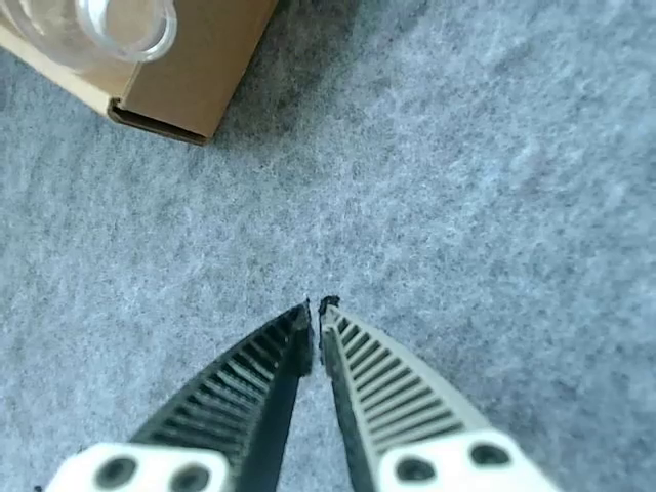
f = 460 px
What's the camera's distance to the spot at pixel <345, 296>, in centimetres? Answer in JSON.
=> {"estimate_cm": 13.9}
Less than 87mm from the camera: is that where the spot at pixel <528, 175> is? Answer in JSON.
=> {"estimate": false}
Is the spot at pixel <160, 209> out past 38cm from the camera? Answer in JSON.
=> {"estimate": false}
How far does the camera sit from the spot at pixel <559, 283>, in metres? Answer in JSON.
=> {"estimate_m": 0.116}
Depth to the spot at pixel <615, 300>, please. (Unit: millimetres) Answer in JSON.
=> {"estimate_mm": 111}
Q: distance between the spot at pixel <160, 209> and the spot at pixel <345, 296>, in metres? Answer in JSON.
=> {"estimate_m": 0.077}
